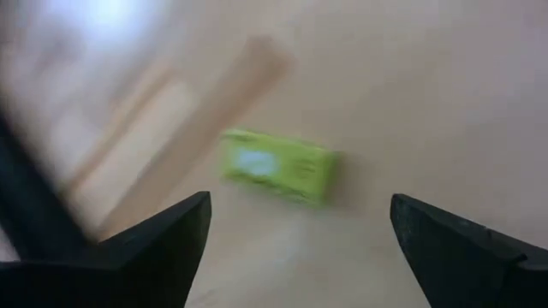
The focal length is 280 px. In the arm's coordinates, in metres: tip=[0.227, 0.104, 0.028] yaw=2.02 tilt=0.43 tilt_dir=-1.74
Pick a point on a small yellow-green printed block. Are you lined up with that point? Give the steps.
Small yellow-green printed block: pixel (284, 163)
Spot straight below the gripper: (318, 189)
Gap right in the picture ~ -0.018 m
Gap up in the picture ~ 0.012 m
Picture right, in the arm's axes = (cos(yaw), sin(yaw)) = (cos(2.02), sin(2.02)) = (-0.434, 0.901)
Picture up, in the arm's axes = (-sin(yaw), cos(yaw)) = (-0.901, -0.434)
Move = gap right * picture right + gap up * picture up = -0.018 * (-0.434, 0.901) + 0.012 * (-0.901, -0.434) = (-0.003, -0.021) m
New position = tip + move = (0.227, 0.104) + (-0.003, -0.021) = (0.224, 0.083) m
Distance to move = sqrt((-0.003)**2 + (-0.021)**2) = 0.021 m
Lined up (within 0.02 m)? 0.021 >= 0.02, so no
